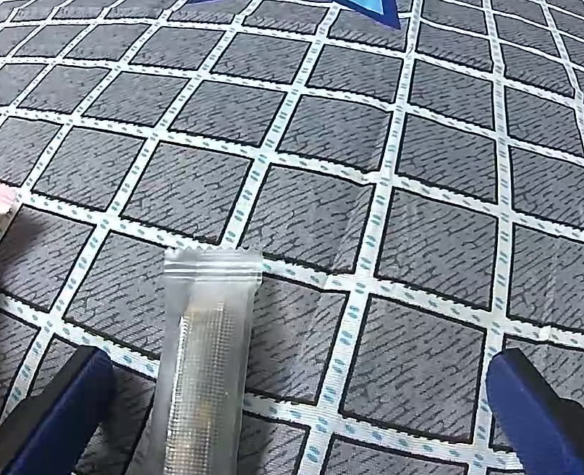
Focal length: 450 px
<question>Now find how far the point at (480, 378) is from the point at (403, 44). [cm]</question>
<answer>Approximately 15.2 cm</answer>
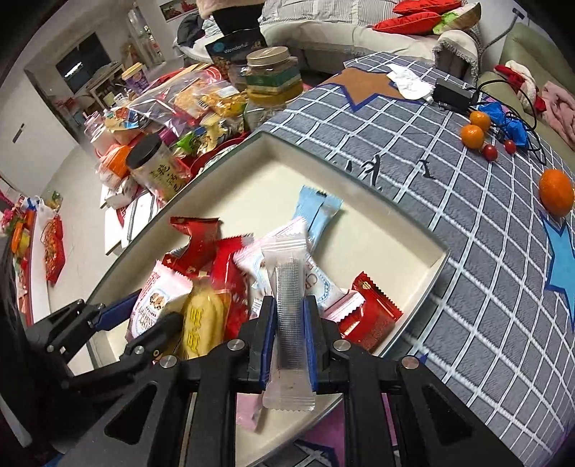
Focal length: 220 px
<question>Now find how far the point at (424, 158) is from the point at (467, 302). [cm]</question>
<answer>Approximately 16.0 cm</answer>
